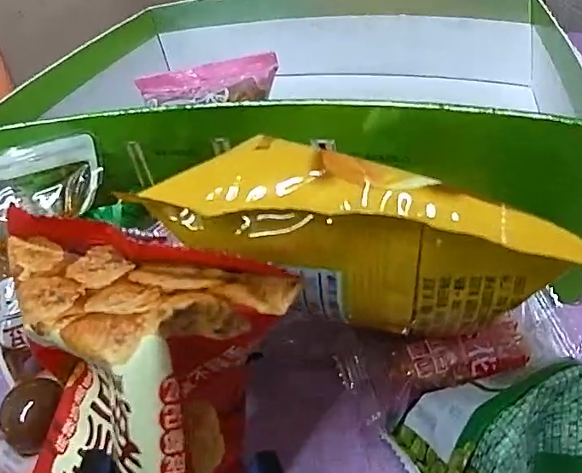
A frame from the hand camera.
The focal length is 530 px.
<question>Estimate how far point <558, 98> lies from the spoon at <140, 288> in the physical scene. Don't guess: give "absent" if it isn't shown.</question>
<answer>absent</answer>
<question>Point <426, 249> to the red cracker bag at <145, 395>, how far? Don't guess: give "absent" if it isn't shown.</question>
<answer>About 5.9 cm</answer>
